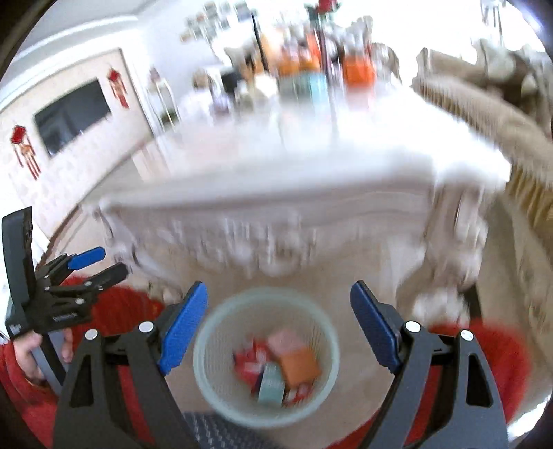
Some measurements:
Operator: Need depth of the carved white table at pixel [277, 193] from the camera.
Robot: 0.203 m
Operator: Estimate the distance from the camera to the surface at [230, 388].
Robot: 0.329 m
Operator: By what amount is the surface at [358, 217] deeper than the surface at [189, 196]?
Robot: 0.037 m
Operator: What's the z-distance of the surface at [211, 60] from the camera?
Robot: 2.387 m
